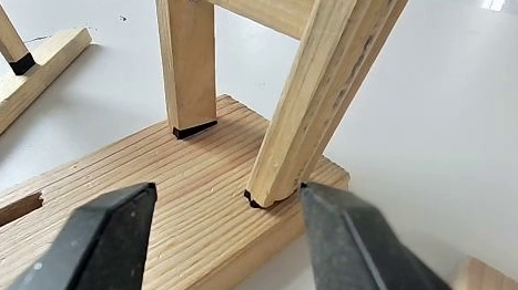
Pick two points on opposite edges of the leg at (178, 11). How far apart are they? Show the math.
Physical size ≈ 3.3 cm
Edge pixels: (158, 12), (213, 11)
Size in the image = √((213 − 158)² + (12 − 11)²) = 55 px
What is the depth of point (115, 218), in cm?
7.4
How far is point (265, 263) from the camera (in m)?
0.193
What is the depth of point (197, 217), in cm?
18.5
